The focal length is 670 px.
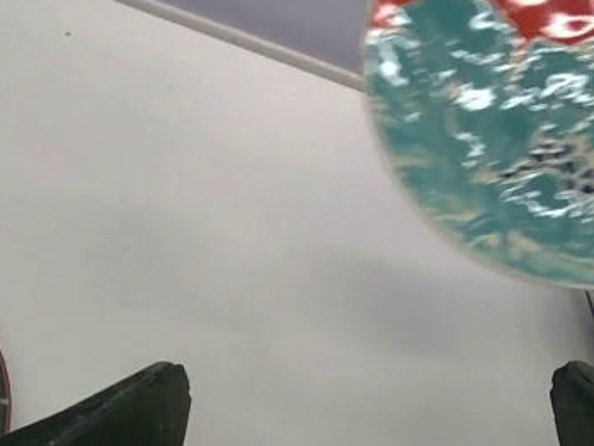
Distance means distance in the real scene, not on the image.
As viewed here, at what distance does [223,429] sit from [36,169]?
8.93 inches

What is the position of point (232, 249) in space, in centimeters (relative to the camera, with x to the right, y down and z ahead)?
(-4.8, 2.1, 52.5)

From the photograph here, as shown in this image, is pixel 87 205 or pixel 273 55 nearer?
pixel 87 205

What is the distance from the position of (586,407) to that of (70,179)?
1.475ft

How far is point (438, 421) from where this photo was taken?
496mm

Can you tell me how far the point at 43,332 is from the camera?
1.398 ft

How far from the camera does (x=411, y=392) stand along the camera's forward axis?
503 millimetres

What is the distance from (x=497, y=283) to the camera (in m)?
0.628

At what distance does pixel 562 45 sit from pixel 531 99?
3.2 centimetres

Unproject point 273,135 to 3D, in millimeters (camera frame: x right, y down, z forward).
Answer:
(-20, -78, 627)

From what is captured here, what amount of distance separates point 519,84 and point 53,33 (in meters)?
0.419

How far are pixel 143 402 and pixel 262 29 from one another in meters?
0.648

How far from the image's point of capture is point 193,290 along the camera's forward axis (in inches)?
19.20

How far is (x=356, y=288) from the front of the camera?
551 millimetres

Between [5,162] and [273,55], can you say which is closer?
[5,162]

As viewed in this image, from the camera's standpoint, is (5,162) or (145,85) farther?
(145,85)

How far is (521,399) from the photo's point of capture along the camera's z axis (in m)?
0.545

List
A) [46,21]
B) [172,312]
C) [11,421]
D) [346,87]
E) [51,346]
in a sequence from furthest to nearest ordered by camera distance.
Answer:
[346,87] → [46,21] → [172,312] → [51,346] → [11,421]

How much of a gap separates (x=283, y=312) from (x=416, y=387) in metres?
0.120

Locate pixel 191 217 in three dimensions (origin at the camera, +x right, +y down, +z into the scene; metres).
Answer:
(-0.079, -0.003, 0.529)

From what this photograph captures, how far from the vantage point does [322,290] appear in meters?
0.534

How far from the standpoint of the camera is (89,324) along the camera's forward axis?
1.449 feet

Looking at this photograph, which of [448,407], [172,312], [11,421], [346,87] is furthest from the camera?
[346,87]
